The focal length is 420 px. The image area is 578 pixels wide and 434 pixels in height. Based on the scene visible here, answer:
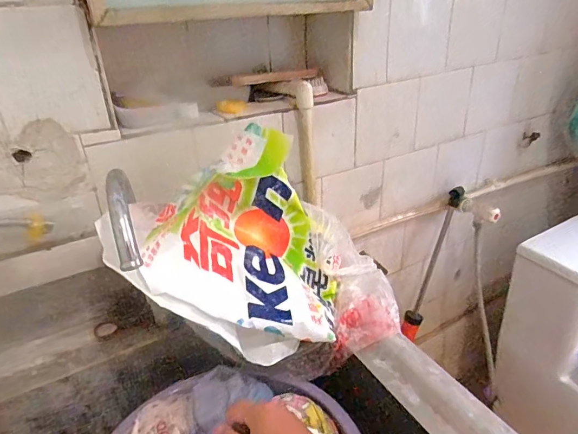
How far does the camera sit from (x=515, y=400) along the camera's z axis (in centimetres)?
103.3

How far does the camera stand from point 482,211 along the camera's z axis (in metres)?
0.89

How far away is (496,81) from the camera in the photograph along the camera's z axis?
86.2 cm

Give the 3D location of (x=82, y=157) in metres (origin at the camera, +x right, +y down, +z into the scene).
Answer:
(-0.275, -0.080, 0.567)

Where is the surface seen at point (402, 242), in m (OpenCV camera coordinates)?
(0.266, 0.060, 0.980)

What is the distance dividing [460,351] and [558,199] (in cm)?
49.3

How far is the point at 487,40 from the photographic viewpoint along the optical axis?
0.80m

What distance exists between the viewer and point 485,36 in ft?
2.58

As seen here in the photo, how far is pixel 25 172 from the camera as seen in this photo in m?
0.54

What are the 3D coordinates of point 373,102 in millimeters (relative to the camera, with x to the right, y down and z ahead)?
(151, -203, 745)

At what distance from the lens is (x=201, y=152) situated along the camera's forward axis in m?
0.64

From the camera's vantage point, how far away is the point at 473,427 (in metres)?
0.45

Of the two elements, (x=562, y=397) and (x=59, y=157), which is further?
(x=562, y=397)

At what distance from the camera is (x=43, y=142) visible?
1.773ft

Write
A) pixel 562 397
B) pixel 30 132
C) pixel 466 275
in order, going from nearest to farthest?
pixel 30 132
pixel 562 397
pixel 466 275

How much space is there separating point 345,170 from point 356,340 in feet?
1.12

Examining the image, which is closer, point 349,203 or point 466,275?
point 349,203

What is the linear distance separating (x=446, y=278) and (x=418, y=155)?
0.43 m

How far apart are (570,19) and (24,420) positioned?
121.7 centimetres

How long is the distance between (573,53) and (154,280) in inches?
38.46

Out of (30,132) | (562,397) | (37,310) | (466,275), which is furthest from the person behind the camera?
(466,275)

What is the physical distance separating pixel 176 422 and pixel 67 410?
16.7cm
